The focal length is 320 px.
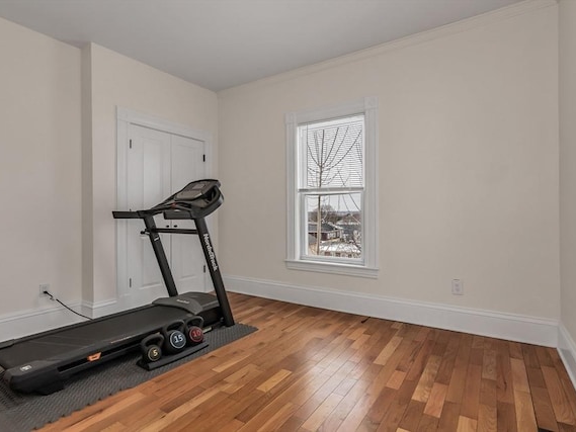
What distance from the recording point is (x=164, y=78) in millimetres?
3771

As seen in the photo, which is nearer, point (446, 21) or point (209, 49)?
point (446, 21)

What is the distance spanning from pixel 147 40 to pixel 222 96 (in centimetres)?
135

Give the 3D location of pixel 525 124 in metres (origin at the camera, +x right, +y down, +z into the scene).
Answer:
(1.87, -0.71, 2.49)

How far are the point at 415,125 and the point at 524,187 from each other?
103cm

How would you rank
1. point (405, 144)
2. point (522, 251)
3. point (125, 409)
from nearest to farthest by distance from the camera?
point (125, 409) → point (522, 251) → point (405, 144)

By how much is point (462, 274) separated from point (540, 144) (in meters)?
1.19

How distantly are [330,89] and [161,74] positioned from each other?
1932 millimetres

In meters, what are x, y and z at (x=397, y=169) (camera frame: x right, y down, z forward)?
(1.04, -0.44, 3.05)

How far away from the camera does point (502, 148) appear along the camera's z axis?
257 cm

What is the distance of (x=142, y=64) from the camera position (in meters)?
3.54

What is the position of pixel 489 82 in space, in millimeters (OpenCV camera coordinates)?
(1664, -1103, 2624)

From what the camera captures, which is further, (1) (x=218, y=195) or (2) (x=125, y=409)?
(1) (x=218, y=195)

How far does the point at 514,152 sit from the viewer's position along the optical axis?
2528 mm

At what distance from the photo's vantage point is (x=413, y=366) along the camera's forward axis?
212 cm

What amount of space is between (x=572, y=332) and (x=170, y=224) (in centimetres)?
378

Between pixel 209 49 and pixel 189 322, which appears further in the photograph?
pixel 209 49

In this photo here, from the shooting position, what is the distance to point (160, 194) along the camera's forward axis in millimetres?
3751

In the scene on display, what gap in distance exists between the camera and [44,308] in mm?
2968

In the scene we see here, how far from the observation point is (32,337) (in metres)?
2.23

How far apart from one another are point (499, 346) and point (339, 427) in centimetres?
163

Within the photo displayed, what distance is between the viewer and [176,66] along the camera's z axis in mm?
3613

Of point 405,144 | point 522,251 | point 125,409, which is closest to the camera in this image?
point 125,409
